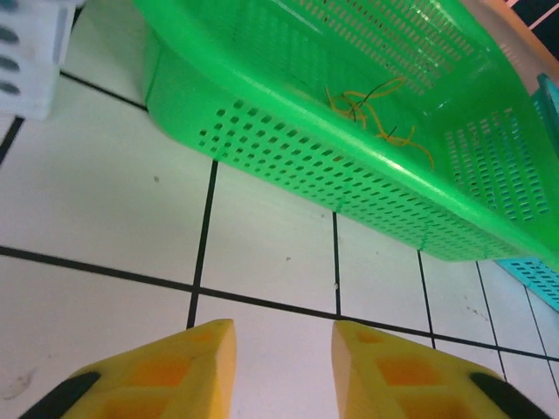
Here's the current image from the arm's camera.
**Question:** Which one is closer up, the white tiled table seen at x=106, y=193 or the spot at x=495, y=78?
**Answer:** The white tiled table seen at x=106, y=193.

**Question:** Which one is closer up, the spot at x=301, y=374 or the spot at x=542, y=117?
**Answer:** The spot at x=301, y=374.

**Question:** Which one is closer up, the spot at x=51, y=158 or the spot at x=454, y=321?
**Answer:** The spot at x=51, y=158.

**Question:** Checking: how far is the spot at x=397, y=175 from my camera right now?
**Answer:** 15.4 centimetres.

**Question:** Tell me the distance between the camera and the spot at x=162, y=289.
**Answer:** 17.0 centimetres.

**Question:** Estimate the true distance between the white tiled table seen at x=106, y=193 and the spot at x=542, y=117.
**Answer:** 44.0 centimetres.

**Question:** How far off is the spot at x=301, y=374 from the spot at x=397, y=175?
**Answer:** 12.3 centimetres.

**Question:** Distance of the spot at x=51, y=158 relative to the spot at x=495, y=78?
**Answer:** 41.2 centimetres.

